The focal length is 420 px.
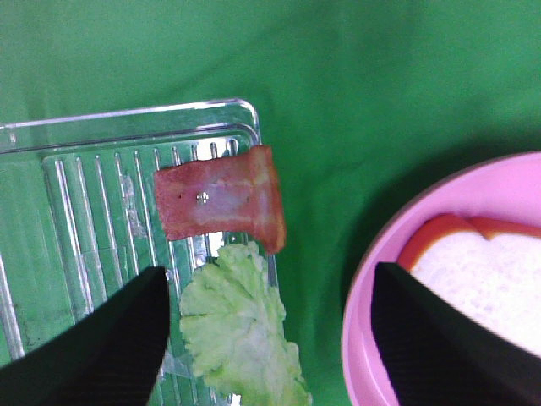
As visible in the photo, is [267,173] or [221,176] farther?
[221,176]

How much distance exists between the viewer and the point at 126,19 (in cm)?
22.5

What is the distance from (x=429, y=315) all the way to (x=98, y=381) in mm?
65

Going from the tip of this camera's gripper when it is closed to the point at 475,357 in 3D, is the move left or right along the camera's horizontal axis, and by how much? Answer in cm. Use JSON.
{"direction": "right", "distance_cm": 3.6}

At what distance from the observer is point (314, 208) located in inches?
9.44

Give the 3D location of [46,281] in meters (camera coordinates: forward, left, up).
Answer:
(0.251, 0.133, -0.058)

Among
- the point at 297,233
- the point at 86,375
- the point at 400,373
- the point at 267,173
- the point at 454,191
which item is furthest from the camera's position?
the point at 297,233

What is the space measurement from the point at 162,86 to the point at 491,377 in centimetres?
20.7

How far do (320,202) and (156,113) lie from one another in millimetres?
105

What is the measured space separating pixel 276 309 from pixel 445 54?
0.160m

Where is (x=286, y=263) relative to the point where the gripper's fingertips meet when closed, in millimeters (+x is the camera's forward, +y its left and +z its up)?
(126, -10, -15)

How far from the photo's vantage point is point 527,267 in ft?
0.712

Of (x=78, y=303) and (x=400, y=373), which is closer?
(x=400, y=373)

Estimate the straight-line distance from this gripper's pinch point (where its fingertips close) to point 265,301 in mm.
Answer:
83

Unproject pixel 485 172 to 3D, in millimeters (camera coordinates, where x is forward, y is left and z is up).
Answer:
(203, -104, 6)

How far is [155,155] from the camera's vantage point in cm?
23.6

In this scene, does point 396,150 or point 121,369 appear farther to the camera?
point 396,150

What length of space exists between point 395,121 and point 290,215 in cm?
7.8

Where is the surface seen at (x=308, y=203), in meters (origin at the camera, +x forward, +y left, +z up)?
(0.239, -0.022, -0.011)

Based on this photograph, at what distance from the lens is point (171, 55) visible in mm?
227

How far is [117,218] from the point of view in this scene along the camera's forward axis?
0.797 ft

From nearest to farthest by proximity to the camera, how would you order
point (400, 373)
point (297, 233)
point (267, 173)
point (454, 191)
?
point (400, 373)
point (267, 173)
point (454, 191)
point (297, 233)

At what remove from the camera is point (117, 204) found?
0.241m

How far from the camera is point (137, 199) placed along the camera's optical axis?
9.48 inches

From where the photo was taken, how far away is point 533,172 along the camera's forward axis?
22.0 cm

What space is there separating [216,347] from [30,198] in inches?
5.44

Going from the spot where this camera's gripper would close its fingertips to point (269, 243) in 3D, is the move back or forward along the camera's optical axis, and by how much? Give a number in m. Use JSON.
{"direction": "forward", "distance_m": 0.048}
